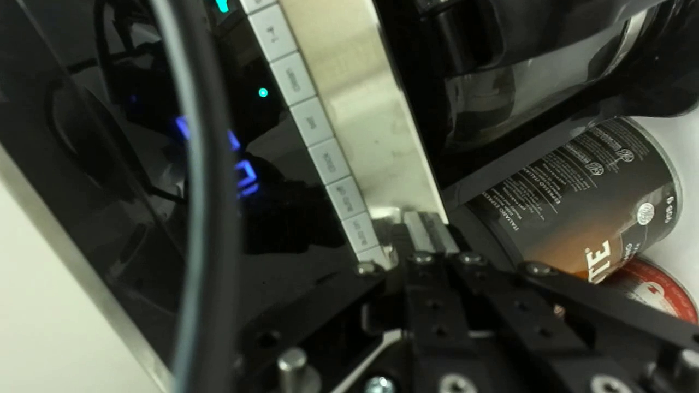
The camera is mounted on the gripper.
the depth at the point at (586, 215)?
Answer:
28.7 cm.
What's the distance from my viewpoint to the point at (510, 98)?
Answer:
22.4 cm.
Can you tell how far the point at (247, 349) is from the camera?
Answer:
8.9 cm.
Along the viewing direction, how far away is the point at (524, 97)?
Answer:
22.7 cm.
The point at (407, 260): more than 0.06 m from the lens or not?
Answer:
Yes.
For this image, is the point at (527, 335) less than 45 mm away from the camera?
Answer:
No.
